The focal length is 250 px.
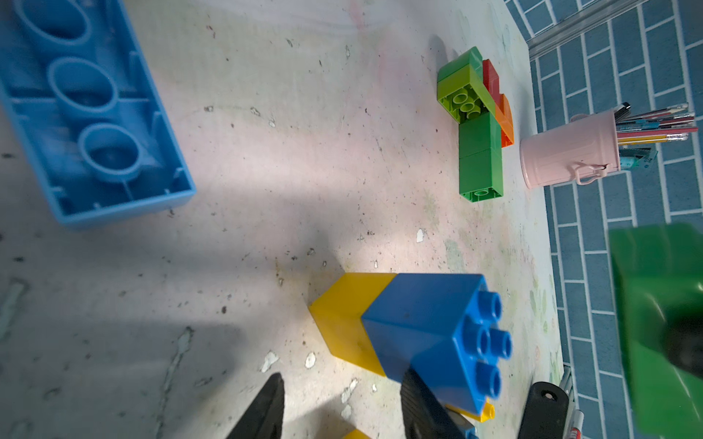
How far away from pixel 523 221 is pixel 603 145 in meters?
0.141

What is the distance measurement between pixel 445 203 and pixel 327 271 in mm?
155

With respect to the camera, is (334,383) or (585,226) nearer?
(334,383)

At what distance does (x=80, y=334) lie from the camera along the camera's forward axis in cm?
7.5

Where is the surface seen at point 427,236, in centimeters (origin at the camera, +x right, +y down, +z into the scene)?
(7.2, 0.1, 21.2)

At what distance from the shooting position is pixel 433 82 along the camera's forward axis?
0.244 m

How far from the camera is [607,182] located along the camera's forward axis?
53.7 centimetres

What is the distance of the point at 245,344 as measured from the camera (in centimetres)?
10.7

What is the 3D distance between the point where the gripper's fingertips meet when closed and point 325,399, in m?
0.048

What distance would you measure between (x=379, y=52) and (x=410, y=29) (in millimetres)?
63

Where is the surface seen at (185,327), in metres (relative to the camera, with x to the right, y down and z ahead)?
(-0.059, 0.032, 0.093)

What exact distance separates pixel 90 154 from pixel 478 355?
124 millimetres

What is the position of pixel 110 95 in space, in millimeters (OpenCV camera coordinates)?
(-67, -38, 71)

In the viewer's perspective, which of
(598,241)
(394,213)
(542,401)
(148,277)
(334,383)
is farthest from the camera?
(598,241)

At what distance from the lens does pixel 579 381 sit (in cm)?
57.9

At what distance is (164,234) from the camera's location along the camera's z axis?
3.59 inches

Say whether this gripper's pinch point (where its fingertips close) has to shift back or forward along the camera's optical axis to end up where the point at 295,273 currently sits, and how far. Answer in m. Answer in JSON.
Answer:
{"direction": "forward", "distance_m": 0.030}

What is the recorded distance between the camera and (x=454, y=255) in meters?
0.243

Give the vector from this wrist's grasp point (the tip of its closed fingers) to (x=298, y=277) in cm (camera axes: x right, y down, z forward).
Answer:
(-2.3, -3.0, 3.1)

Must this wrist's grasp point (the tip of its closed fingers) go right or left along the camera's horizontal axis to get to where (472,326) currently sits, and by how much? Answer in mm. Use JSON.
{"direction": "right", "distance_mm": 39}

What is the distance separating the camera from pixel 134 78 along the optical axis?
0.077m

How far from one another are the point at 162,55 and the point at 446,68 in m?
0.248

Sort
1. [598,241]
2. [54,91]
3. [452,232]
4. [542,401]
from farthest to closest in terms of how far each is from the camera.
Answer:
[598,241]
[542,401]
[452,232]
[54,91]

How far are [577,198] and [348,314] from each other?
0.728 metres

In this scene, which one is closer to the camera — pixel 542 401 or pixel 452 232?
pixel 452 232

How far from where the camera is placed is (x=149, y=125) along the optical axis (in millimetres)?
81

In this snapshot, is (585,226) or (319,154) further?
(585,226)
